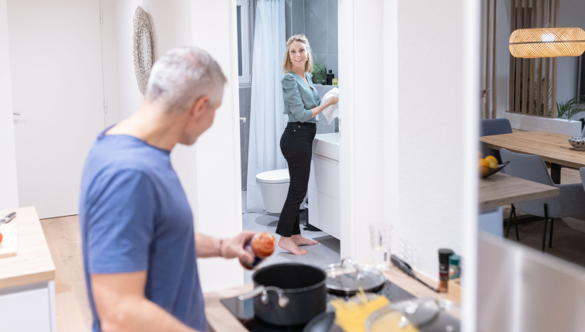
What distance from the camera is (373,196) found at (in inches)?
134

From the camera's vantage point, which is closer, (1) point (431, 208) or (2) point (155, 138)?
(2) point (155, 138)

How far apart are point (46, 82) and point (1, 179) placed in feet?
5.30

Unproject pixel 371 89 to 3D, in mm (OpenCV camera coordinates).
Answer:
(482, -466, 3271)

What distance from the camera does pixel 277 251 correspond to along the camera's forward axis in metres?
4.10

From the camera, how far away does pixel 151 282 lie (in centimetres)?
111

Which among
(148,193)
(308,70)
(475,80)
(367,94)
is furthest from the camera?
(308,70)

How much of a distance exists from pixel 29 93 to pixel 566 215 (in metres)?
5.07

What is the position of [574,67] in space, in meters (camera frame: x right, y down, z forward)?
(0.62, -0.22, 1.18)

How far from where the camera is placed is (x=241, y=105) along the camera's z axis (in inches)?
216

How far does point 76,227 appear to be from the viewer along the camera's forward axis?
4.98 metres

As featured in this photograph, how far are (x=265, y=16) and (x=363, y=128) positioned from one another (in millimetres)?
2270

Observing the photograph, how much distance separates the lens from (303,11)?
5.20m

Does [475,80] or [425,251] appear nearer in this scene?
[475,80]

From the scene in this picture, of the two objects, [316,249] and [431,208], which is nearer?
[431,208]

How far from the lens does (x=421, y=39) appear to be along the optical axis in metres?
1.37

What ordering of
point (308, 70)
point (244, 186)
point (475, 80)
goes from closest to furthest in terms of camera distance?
1. point (475, 80)
2. point (308, 70)
3. point (244, 186)

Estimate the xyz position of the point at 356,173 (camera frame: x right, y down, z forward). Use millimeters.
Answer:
(393, 48, 3314)

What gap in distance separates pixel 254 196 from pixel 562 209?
14.5ft

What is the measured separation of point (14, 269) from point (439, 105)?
151 centimetres

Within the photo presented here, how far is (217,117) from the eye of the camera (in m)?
2.89

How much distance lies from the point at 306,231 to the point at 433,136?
3335 millimetres

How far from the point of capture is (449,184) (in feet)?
4.38
